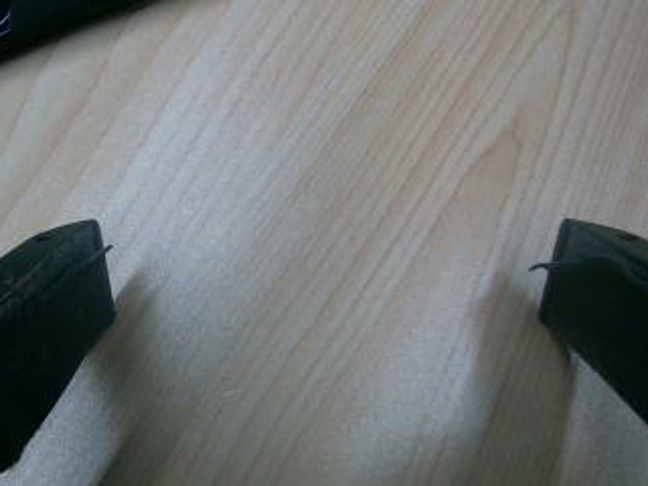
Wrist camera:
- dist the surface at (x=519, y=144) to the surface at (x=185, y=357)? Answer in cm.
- About 9.8 centimetres
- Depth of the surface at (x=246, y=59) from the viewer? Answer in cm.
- About 12.4 centimetres
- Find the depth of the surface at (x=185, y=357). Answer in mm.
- About 93 millimetres
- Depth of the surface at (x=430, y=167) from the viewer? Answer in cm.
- About 11.4 centimetres
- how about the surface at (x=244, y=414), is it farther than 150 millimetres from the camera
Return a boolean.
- False
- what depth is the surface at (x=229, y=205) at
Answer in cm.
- About 10.7 centimetres
